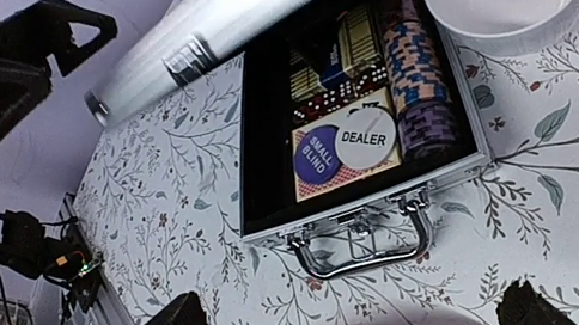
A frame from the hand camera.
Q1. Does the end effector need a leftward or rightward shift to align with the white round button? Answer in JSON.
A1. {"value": "right"}

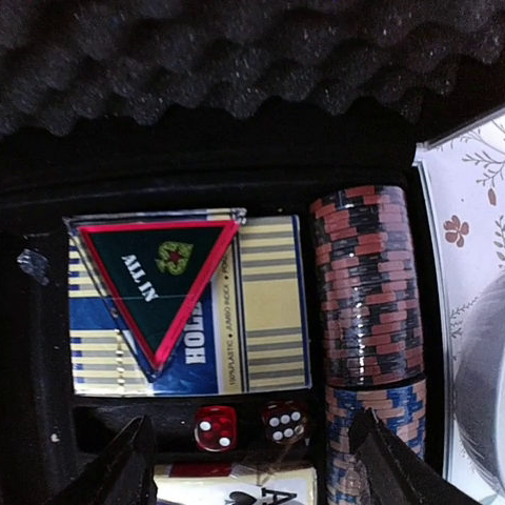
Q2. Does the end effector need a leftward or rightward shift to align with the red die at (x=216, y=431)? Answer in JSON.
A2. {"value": "left"}

